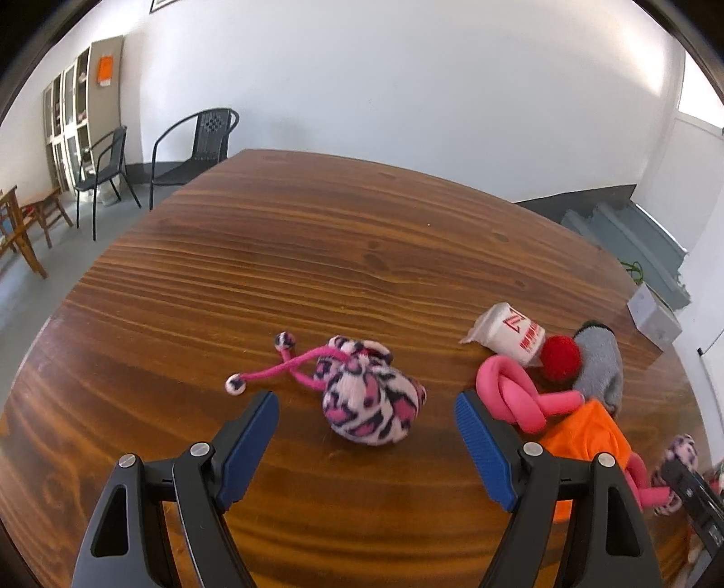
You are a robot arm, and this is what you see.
Distance from camera: which is greater, the spot at [238, 505] or the spot at [361, 136]?
=> spot at [361, 136]
Identify whichever of the spot at [387, 148] and the spot at [422, 206] lies farther from the camera.
=> spot at [387, 148]
what depth is the spot at [232, 116] at
I need it in centimetres.
=> 119.6
depth from camera for the spot at [163, 367]
I need it in centimetres.
=> 14.9
Depth reading at the spot at [347, 420]? I need it in centimetres.
=> 11.7
